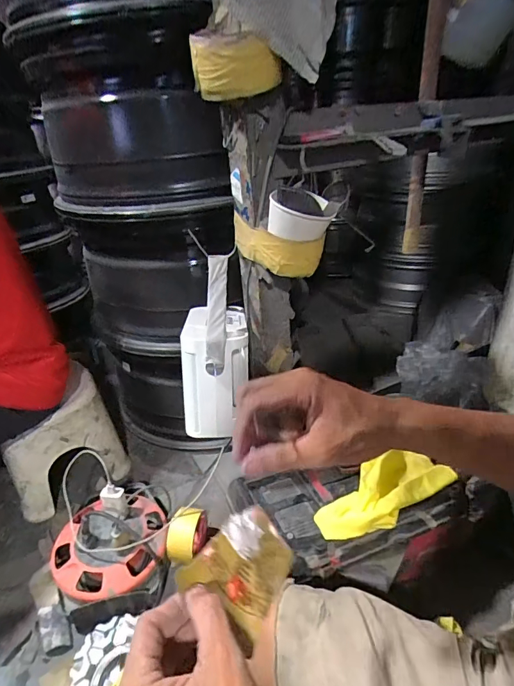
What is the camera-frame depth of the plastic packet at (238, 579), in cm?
32.7
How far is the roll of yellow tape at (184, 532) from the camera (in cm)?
78.1
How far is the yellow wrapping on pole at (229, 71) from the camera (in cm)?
44.6
